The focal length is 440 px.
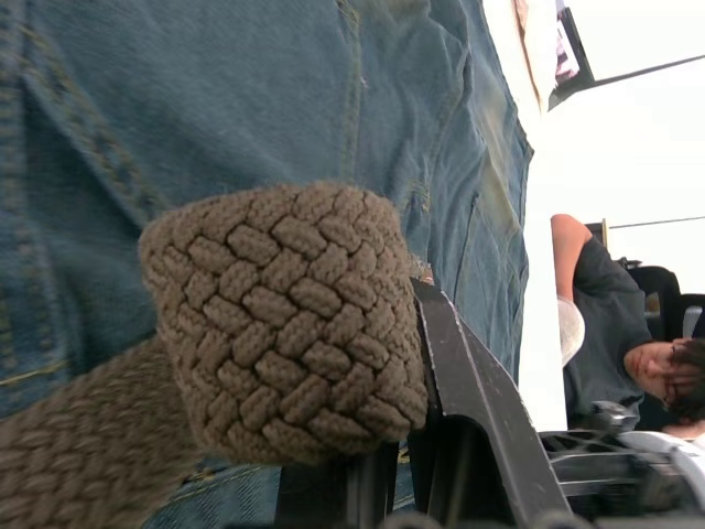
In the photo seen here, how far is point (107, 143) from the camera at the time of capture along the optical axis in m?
0.12

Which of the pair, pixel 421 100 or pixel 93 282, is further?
pixel 421 100

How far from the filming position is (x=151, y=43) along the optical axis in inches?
5.05

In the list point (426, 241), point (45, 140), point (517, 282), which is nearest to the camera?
point (45, 140)

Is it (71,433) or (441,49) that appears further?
(441,49)

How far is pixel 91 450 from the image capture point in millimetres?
81

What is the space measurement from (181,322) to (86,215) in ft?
0.23

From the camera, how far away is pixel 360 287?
61 mm

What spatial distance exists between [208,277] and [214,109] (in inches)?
4.10

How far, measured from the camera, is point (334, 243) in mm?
61

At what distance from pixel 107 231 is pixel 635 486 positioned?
0.20 metres

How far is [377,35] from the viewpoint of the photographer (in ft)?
0.80

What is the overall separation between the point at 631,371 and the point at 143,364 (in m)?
1.18

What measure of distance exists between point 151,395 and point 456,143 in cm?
27.4

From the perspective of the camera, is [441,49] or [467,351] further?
[441,49]

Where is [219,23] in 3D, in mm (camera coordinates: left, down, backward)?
(47, -84, -154)

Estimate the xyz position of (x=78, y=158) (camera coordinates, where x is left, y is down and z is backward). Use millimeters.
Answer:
(70, -26, -110)

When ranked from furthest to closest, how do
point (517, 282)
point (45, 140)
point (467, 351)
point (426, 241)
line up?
point (517, 282), point (426, 241), point (45, 140), point (467, 351)

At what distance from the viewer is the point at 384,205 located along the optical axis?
7.0 cm

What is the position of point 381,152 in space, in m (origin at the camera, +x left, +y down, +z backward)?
(-0.016, -0.058, -0.235)

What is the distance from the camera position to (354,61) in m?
0.22

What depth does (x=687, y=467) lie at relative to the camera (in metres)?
0.17

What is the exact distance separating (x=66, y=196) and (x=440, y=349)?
99mm
